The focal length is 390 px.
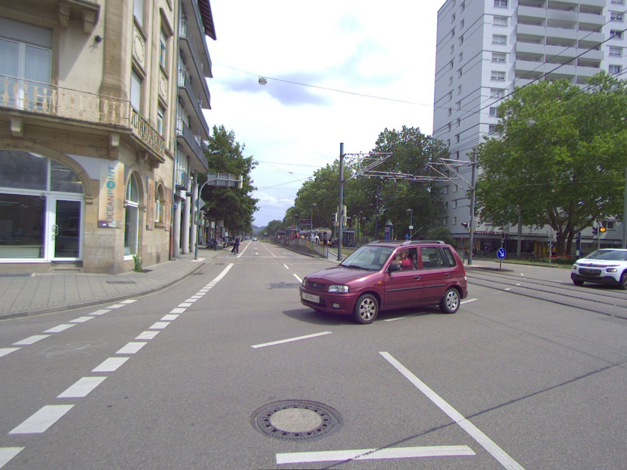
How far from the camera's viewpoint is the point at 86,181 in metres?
12.5

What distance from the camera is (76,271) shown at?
1225 centimetres

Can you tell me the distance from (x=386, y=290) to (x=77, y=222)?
10.7 metres

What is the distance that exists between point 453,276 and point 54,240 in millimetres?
12145

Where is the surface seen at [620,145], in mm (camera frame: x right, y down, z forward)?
(29556, -8337, 38169)

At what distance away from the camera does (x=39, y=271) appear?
1176 centimetres

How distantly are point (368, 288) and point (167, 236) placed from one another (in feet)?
55.2

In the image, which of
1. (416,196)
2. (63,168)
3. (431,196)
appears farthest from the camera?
(431,196)

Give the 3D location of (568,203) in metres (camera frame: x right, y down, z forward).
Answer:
(32.16, -3.79, 49.72)

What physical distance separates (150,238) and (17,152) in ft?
22.4

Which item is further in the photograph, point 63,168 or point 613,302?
point 63,168

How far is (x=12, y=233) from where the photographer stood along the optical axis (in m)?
13.8

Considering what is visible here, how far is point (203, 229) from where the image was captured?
226 feet

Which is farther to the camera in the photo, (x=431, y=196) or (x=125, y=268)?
(x=431, y=196)

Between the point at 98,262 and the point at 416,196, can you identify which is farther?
the point at 416,196

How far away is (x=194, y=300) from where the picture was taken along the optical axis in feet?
29.5

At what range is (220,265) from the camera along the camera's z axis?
19.5 metres

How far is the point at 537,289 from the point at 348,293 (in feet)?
26.6

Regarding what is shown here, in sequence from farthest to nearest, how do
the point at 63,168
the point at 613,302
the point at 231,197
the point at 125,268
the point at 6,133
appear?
the point at 231,197 > the point at 125,268 > the point at 63,168 > the point at 6,133 > the point at 613,302

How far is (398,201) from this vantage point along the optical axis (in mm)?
67163

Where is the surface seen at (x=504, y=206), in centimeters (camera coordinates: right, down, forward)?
(2606, -370, 5342)

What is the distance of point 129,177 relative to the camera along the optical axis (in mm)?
15828

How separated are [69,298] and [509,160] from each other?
47.6 metres
